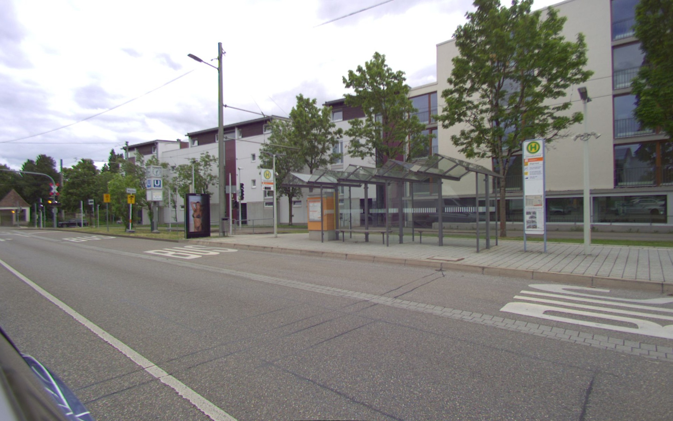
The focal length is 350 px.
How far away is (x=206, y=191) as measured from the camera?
38254 mm

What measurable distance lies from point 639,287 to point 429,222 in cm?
2558

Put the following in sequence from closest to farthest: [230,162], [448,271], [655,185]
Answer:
1. [448,271]
2. [655,185]
3. [230,162]

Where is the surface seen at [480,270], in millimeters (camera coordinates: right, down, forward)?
(3363, 1345, 7914)

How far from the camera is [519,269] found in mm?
7417

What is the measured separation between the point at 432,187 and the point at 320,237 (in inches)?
594

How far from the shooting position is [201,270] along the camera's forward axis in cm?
950

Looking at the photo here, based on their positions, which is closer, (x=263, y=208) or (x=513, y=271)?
(x=513, y=271)

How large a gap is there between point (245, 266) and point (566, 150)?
20575 millimetres

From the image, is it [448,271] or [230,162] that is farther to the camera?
[230,162]

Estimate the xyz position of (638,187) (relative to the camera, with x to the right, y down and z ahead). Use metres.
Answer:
(15.81, -1.09, 18.02)

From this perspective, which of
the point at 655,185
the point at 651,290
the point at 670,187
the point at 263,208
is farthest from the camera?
the point at 263,208

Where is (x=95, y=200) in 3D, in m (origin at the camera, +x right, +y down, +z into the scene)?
(-36.06, -1.37, 53.41)

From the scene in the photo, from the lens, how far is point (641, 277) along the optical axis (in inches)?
248

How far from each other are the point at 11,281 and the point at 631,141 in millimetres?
26807

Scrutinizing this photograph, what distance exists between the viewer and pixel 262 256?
11801 millimetres

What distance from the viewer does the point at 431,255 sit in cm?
969

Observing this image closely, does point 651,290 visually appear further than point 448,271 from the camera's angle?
No

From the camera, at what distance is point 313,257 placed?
443 inches

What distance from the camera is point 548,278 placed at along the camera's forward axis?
7.07 meters

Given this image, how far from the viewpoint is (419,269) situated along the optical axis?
28.4ft

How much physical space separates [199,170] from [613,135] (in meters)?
35.4

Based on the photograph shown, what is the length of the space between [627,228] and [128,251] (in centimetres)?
2469
